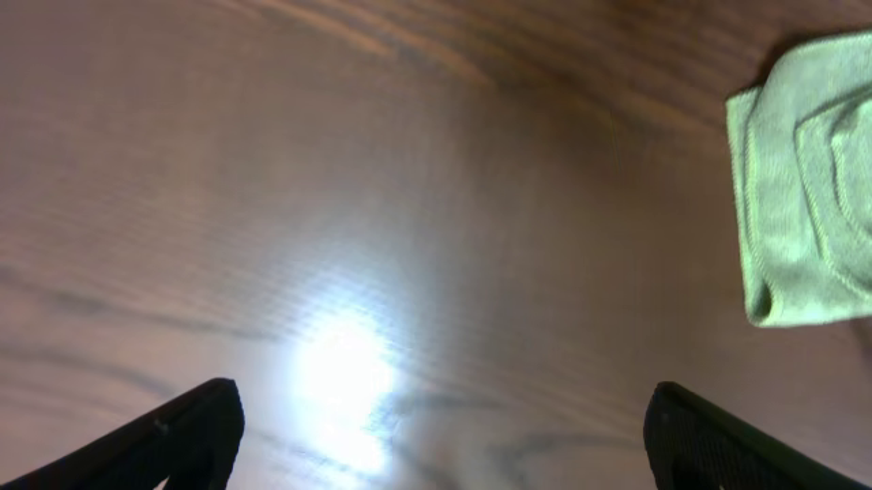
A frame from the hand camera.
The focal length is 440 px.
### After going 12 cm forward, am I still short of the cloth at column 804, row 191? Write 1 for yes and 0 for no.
1

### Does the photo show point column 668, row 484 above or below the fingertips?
In the photo, point column 668, row 484 is below the fingertips.

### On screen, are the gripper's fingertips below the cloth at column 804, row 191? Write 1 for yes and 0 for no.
1.

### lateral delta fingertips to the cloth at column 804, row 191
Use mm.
Something like 205 mm to the right.

